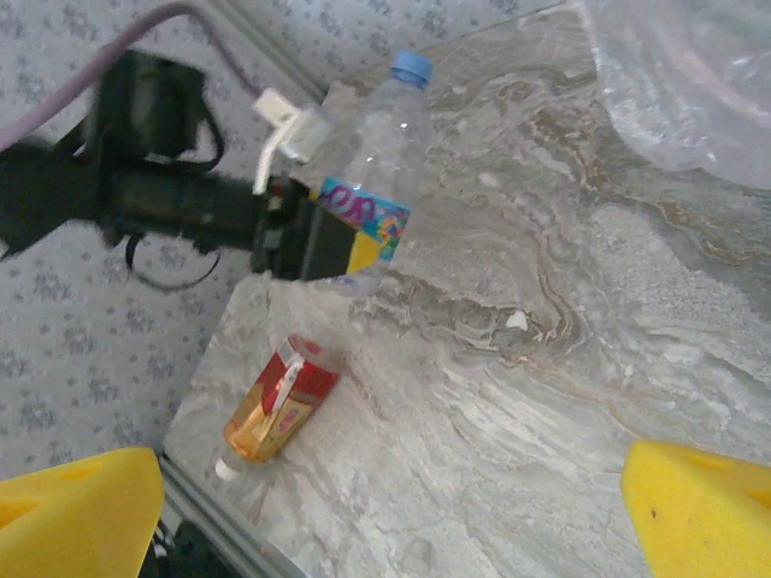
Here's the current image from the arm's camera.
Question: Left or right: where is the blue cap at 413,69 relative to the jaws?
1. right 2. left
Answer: 1

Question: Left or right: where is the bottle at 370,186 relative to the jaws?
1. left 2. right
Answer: 1

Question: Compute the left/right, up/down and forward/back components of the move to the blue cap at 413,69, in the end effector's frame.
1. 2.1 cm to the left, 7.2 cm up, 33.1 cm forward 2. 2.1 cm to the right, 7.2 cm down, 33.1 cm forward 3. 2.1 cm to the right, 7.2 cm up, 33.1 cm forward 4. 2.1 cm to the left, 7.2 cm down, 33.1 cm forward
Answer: 3

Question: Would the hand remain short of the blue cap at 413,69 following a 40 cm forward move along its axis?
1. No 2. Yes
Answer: 1

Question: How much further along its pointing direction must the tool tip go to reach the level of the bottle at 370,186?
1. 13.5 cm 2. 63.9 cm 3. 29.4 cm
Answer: 3

